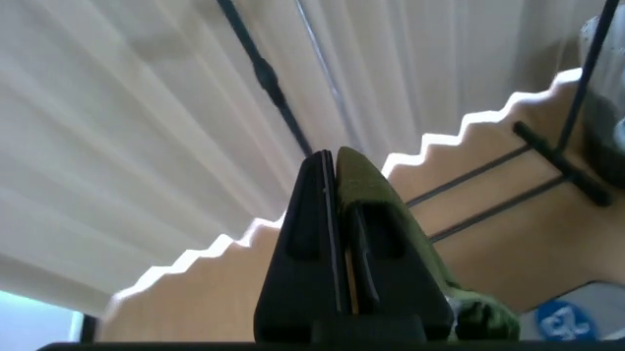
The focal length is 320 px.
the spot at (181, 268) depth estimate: 142.8 cm
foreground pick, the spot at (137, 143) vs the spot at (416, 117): the spot at (137, 143)
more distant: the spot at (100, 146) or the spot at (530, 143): the spot at (530, 143)
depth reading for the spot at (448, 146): 129.8 cm
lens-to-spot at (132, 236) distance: 120.8 cm
